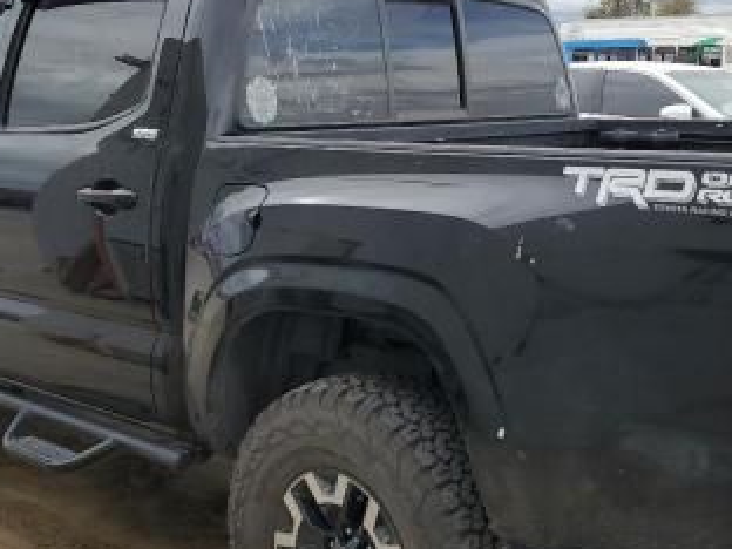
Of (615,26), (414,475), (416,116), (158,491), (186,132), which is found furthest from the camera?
(615,26)

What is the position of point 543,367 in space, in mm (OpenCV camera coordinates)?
(360, 188, 2513)

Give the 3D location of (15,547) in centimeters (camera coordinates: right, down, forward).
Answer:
(-120, 94, 434)

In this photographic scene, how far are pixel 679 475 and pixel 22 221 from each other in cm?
230

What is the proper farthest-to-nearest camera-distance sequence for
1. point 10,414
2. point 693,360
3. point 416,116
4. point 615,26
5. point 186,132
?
point 615,26, point 10,414, point 416,116, point 186,132, point 693,360

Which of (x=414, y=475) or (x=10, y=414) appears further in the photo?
(x=10, y=414)

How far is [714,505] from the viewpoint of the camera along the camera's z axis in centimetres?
234

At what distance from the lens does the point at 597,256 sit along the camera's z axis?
7.95 feet

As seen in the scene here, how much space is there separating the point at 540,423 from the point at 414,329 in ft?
1.27

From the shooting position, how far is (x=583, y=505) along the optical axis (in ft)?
8.23

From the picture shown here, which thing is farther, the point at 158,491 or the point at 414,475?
the point at 158,491

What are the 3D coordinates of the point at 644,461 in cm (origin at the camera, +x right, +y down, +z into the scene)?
(54, 37, 240)

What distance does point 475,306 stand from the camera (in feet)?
8.57

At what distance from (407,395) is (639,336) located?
686 mm

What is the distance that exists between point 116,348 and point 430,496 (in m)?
1.29

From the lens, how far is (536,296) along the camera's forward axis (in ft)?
8.25

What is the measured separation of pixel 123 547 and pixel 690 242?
268 centimetres

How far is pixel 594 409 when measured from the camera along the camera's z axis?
96.5 inches

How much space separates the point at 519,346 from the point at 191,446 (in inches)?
54.3

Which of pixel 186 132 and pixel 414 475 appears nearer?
pixel 414 475

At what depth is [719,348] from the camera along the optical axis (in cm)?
227

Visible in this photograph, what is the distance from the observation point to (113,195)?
350cm

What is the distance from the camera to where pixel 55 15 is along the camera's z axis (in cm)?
404
